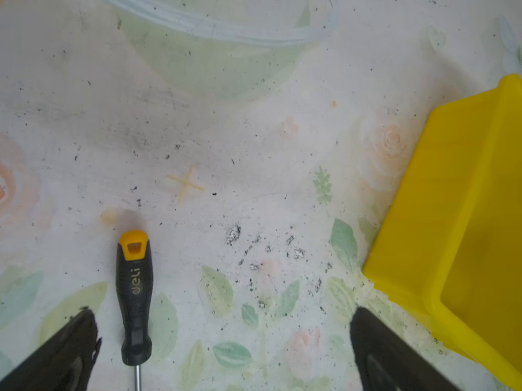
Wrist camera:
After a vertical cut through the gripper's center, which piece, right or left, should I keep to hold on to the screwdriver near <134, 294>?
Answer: left
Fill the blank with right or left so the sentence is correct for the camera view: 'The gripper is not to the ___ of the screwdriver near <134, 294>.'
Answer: left
